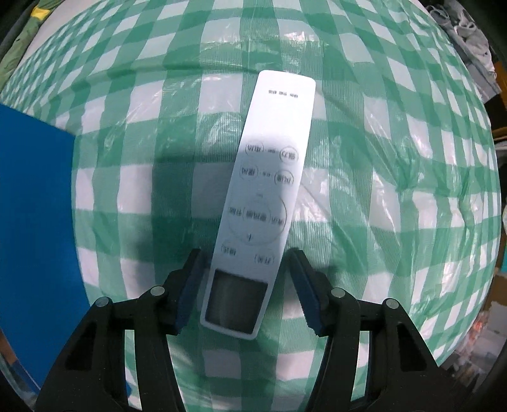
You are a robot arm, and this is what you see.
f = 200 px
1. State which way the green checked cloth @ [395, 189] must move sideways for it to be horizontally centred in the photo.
left
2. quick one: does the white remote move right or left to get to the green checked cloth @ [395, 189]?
right
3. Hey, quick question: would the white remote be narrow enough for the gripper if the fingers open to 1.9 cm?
no
